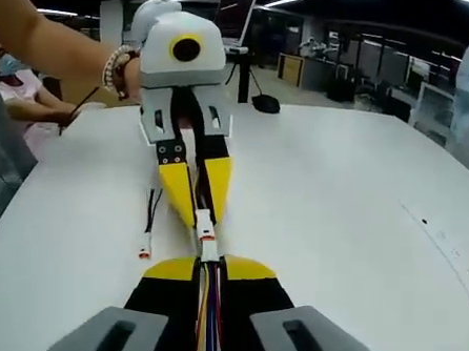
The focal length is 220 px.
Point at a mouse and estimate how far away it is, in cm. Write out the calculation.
Location: (264, 103)
Edges: (252, 103), (279, 103)
Span in pixels = 279 - 252 = 27 px
Physical span ≈ 7.0 cm
Depth = focal length · physical span / span in pixels = 220 · 7.0 / 27 = 57.0 cm
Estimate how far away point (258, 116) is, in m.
0.523
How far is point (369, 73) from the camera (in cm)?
379.1
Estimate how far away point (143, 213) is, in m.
0.233
